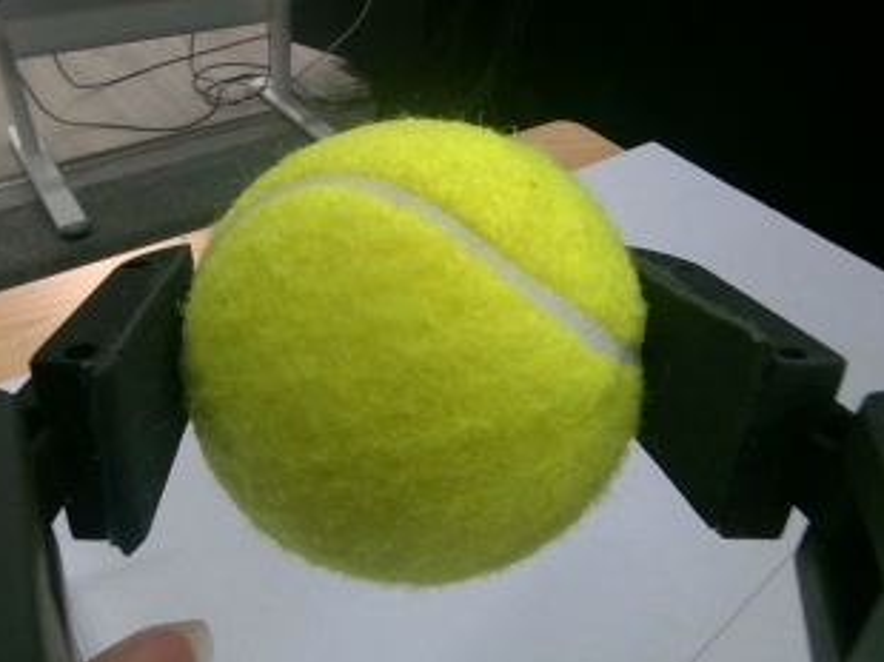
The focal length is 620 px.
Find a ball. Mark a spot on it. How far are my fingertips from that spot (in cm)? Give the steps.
Where the fingertips would meet: pixel (389, 315), depth: about 10.8 cm
Ball: pixel (406, 349), depth: about 7.8 cm
Forward = object depth - fingertip depth = 7.8 - 10.8 = -3.0 cm
Right of the fingertips: about 0.1 cm
Down from the fingertips: about 0.6 cm
Total distance = sqrt(forward^2 + right^2 + down^2) = sqrt((-3.0)^2 + 0.1^2 + 0.6^2) = 3.1 cm
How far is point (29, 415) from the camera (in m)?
0.08
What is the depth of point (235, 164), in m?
1.80
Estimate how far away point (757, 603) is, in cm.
28.5
